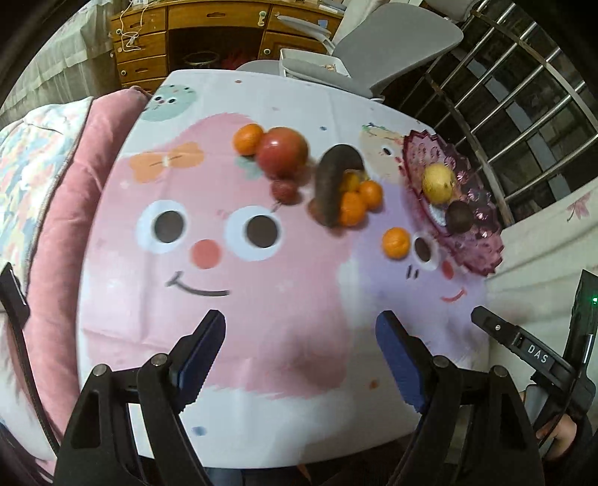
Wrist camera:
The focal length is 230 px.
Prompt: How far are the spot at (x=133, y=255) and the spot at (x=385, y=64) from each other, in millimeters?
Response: 738 mm or so.

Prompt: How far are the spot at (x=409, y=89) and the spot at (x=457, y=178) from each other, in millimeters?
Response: 618 mm or so.

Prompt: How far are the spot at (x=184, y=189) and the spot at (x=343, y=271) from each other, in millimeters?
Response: 224 mm or so.

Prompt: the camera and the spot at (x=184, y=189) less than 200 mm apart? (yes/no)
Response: No.

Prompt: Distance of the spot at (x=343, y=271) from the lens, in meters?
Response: It's 0.276 m away.

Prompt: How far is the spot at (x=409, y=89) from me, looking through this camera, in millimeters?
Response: Roughly 685 mm.

